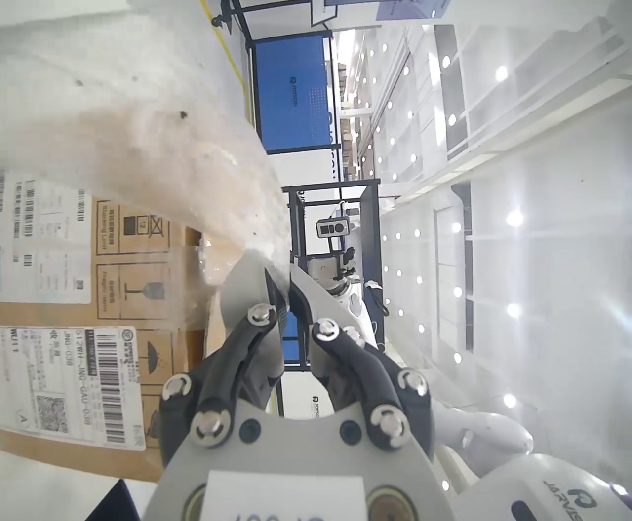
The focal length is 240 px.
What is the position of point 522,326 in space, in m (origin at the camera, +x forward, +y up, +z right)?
(3.825, -1.051, 3.755)

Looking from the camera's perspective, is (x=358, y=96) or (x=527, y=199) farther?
(x=358, y=96)

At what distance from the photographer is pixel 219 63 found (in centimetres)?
211.3

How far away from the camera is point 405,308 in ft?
18.716

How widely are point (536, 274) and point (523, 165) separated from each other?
5.931 ft

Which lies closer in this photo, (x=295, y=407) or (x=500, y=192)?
(x=295, y=407)

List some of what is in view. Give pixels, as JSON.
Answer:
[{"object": "clear film", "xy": [147, 123]}]

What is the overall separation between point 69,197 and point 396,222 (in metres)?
6.207

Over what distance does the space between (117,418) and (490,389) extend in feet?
18.639

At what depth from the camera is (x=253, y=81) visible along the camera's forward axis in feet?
9.693

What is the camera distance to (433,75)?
3.815 metres

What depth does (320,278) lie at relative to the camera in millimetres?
427

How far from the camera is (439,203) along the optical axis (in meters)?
4.820

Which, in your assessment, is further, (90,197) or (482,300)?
(482,300)

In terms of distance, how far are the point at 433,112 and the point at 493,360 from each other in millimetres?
4602

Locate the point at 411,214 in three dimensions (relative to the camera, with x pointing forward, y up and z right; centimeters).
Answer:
(540.4, 115.0, 251.4)

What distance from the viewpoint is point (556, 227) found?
3.444 meters

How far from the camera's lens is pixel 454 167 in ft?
13.716
